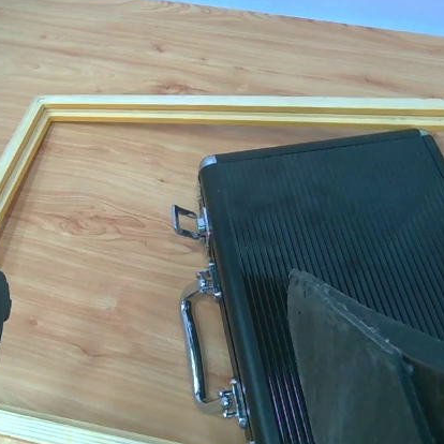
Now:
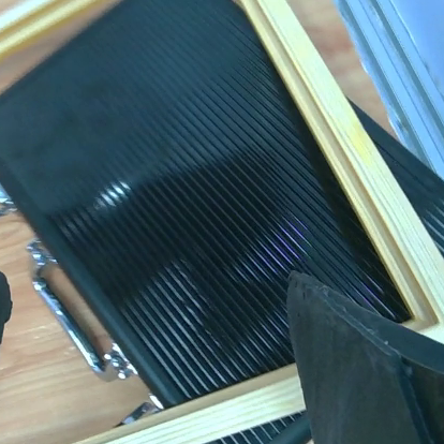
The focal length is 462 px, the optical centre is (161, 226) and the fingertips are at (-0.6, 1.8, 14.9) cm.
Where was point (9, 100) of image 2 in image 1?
[248, 160]
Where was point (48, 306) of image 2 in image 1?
[183, 326]
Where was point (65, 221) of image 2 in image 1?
[253, 274]
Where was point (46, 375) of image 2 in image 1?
[152, 378]
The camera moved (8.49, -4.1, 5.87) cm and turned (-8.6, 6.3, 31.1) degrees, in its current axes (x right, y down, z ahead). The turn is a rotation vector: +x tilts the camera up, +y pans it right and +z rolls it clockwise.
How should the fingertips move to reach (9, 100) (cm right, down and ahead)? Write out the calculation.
Same point in image 1: (248, 160)
Lens distortion: small
Without the rotation = (248, 160) rotated by (8.6, -6.3, -31.1) degrees = (135, 68)
Shift in x = 135 - 9 = 126 px
Pixels from centre = 135 - 161 = -26 px
Depth = (focal length · move right - pixels from centre · move ahead) / shift = (462 · 8.49 - (-26) · 5.87) / 126 = (3922.38 - (-152.62)) / 126 = 4075 / 126 = 32.3 cm
Right of the camera = (x - centre x) · depth / focal length = (9 - 161) · 32.3 / 462 = -10.6 cm
Down from the camera = (y - centre y) · depth / focal length = (100 - 226) · 32.3 / 462 = -8.8 cm
Offset = (right, down, depth) - fingertips = (-10.6, -8.8, 32.3) - (-0.6, 1.8, 14.9) = (-10.0, -10.6, 17.4) cm
Would closing now pinch that exact spot? no
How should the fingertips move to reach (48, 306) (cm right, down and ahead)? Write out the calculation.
Same point in image 1: (183, 326)
Lens distortion: small
Without the rotation = (183, 326) rotated by (8.6, -6.3, -31.1) degrees = (164, 246)
Shift in x = 164 - 48 = 116 px
Pixels from centre = 164 - 161 = 3 px
Depth = (focal length · move right - pixels from centre · move ahead) / shift = (462 · 8.49 - 3 · 5.87) / 116 = (3922.38 - 17.61) / 116 = 3904.77 / 116 = 33.7 cm
Right of the camera = (x - centre x) · depth / focal length = (48 - 161) · 33.7 / 462 = -8.2 cm
Down from the camera = (y - centre y) · depth / focal length = (306 - 226) · 33.7 / 462 = 5.8 cm
Offset = (right, down, depth) - fingertips = (-8.2, 5.8, 33.7) - (-0.6, 1.8, 14.9) = (-7.6, 4.0, 18.8) cm
Would closing now pinch that exact spot? no
